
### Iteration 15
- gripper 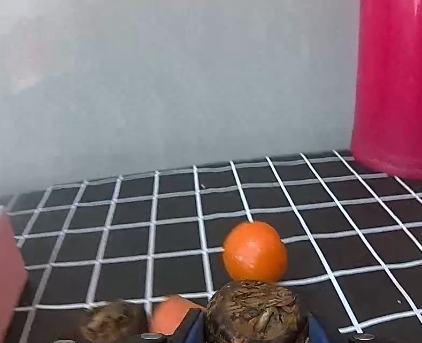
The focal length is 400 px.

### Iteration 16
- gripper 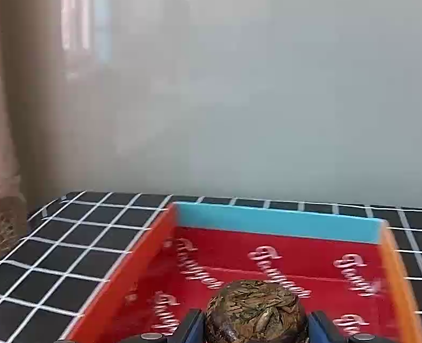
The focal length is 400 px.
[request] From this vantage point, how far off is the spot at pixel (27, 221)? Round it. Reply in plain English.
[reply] About 0.55 m.
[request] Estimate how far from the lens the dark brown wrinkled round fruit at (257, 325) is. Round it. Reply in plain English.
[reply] That's 0.12 m.
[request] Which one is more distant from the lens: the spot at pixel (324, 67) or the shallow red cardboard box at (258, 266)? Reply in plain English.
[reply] The spot at pixel (324, 67).
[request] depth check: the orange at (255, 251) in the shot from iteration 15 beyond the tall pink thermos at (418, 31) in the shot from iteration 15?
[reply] no
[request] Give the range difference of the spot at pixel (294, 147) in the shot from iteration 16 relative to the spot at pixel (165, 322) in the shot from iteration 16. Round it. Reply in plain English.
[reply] Around 0.22 m deeper.
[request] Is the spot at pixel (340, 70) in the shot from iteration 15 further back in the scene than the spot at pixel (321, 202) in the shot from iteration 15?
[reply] yes
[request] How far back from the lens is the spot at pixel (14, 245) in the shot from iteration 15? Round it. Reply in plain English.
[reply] Approximately 0.26 m.
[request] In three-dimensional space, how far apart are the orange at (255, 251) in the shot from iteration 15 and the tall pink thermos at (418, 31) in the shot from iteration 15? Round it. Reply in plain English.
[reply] 0.27 m or so.
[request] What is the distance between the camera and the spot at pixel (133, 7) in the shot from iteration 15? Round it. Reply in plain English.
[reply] Somewhere near 0.40 m.
